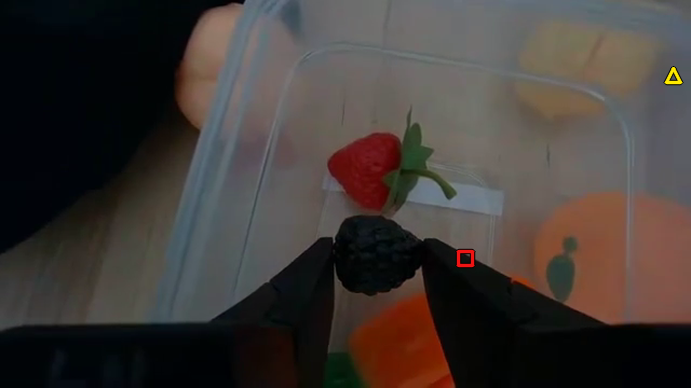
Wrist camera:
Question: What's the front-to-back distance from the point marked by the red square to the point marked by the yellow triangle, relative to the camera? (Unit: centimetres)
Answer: 8.2 centimeters.

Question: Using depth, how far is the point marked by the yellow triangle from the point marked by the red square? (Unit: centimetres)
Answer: 17.1 centimeters.

